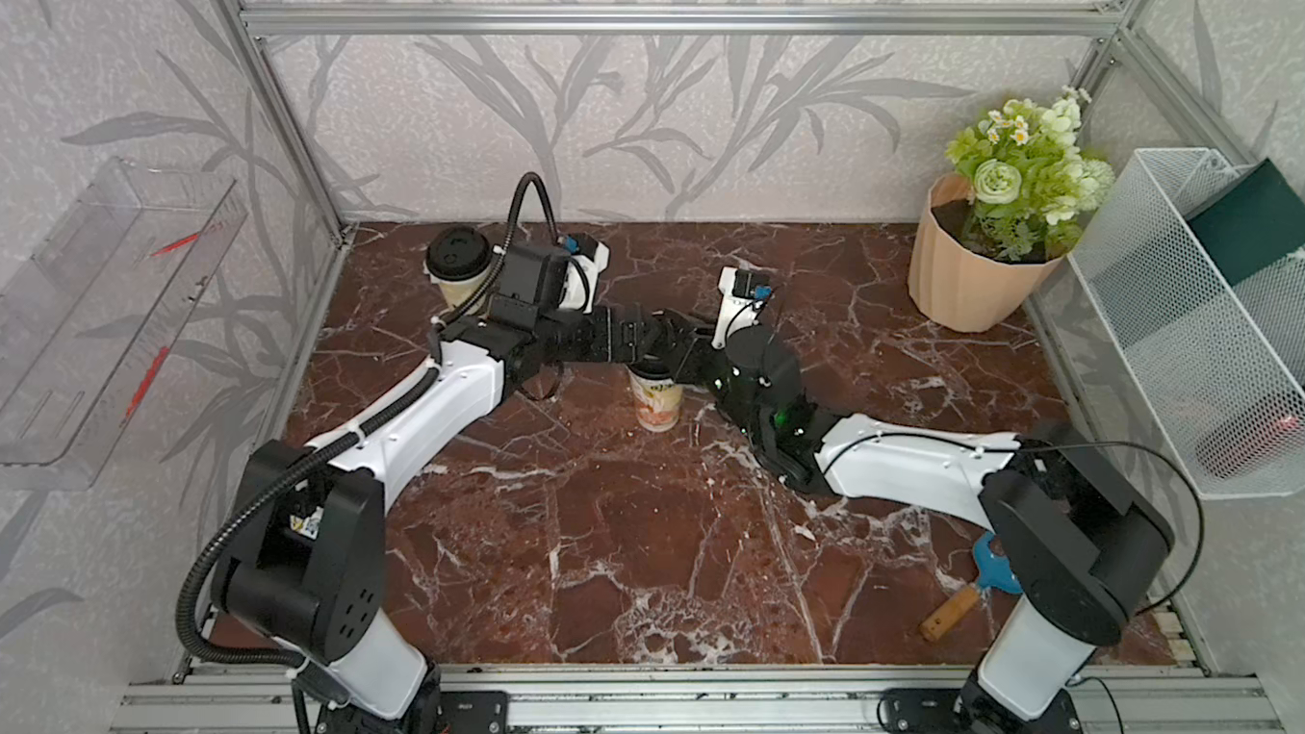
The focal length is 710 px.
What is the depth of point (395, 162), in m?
1.168
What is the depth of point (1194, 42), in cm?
87.1
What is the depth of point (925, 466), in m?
0.551
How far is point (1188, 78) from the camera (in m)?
0.881
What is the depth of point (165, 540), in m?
0.848
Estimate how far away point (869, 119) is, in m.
1.121
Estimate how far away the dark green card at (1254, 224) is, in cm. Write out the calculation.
Real size ≈ 10.8 cm
Opposite edges: (1211, 256), (1296, 193)
Apparent size = sqrt((1296 - 1211)^2 + (256 - 193)^2) = 106 px
Depth = focal length * real size / apparent size = 710 * 10.8 / 106 = 72.3 cm
